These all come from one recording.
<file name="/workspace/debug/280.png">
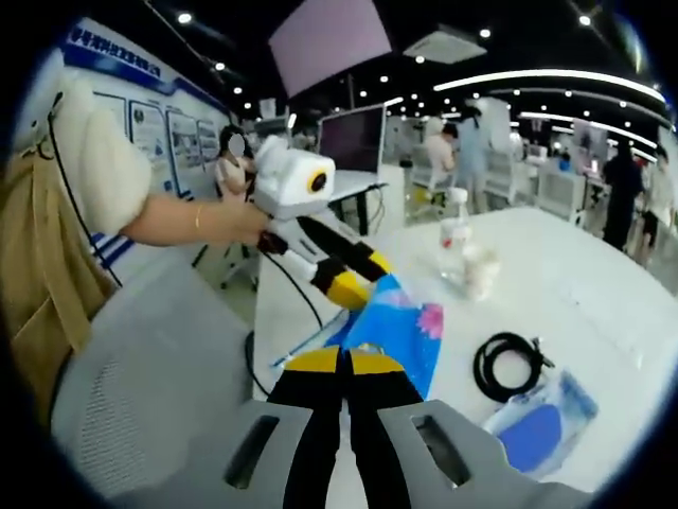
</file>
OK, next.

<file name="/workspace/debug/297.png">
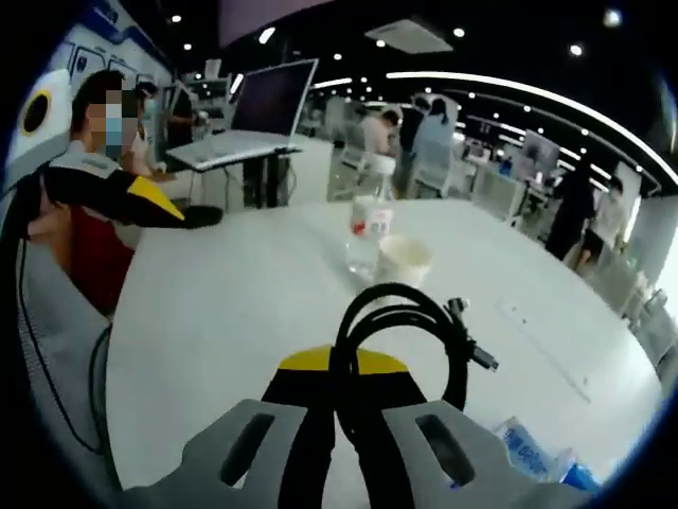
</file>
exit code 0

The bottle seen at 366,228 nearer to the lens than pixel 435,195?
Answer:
Yes.
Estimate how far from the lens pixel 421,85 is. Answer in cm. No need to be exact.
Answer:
Its depth is about 383 centimetres.
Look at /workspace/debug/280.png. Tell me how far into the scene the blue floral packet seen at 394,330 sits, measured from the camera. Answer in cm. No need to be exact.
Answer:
It's 15 centimetres away.
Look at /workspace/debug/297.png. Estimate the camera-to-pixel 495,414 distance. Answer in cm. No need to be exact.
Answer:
It's roughly 15 centimetres from the lens.
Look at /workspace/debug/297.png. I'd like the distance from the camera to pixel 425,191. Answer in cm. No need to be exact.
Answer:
The camera is 232 centimetres from pixel 425,191.
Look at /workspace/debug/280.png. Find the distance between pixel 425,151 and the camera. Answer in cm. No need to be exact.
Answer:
Pixel 425,151 sits about 231 centimetres away.
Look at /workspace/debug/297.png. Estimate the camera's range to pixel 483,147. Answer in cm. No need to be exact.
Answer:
It's roughly 249 centimetres from the lens.
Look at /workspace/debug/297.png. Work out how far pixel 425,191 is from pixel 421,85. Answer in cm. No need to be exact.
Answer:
Just about 350 centimetres.
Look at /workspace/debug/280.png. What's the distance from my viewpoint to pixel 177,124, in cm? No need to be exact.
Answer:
175 centimetres, roughly.
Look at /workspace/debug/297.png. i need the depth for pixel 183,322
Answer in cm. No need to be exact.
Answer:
About 21 centimetres.
